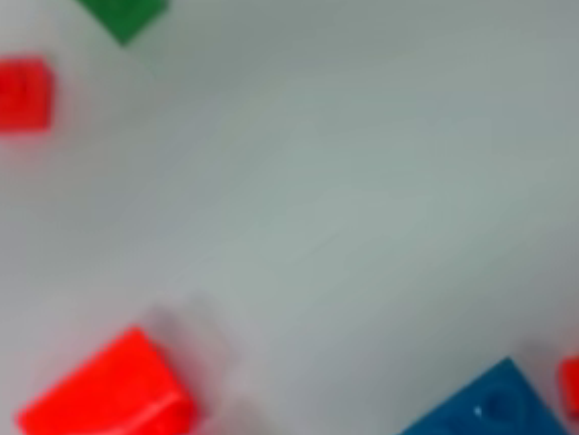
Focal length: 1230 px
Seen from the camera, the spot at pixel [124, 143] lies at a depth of 11 inches.
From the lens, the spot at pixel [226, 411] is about 10 inches away.
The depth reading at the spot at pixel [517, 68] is 11 inches.
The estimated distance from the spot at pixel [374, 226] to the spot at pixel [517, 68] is 2 inches.
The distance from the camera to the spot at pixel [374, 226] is 11 inches.
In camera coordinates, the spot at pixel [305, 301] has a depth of 11 inches.
